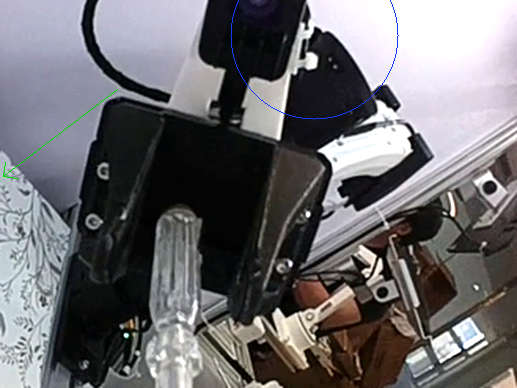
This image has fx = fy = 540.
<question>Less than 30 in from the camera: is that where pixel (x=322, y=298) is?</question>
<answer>No</answer>
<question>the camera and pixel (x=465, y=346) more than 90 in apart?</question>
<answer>Yes</answer>
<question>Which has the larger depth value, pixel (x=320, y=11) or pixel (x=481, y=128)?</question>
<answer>Pixel (x=481, y=128)</answer>
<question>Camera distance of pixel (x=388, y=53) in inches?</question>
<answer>29.5 in</answer>
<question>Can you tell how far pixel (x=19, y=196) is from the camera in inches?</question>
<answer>24.3 in</answer>
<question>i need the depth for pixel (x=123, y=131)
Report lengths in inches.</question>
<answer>7.4 in</answer>
